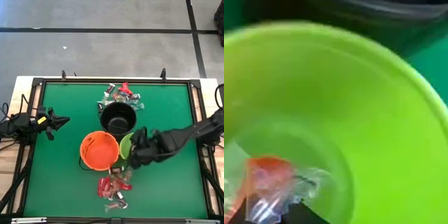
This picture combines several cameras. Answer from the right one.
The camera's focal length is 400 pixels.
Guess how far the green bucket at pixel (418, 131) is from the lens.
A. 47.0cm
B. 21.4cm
B

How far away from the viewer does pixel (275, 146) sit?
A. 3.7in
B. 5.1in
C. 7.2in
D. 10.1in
D

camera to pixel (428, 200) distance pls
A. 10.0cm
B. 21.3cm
B

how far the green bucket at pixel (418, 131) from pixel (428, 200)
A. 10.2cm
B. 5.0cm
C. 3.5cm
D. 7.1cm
C

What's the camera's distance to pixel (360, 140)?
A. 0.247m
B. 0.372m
A

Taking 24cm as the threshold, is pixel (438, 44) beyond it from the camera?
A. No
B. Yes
B

